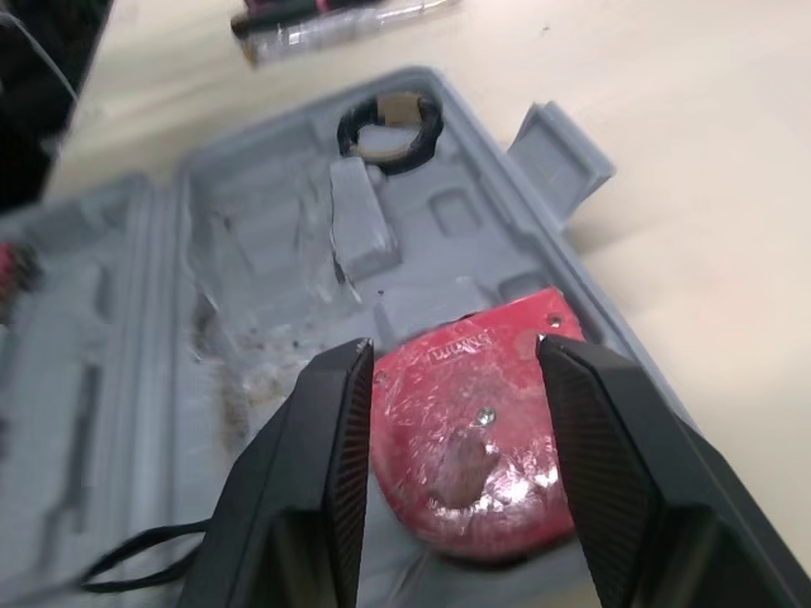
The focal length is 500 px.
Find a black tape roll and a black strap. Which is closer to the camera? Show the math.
Black tape roll: pixel (398, 108), depth ~ 21.9 cm
Black strap: pixel (153, 537), depth ~ 12.0 cm
Comparison: 12.0 < 21.9
Closer: black strap
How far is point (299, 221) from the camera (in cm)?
20.4
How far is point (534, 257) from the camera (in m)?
0.16
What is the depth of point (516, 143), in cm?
16.8
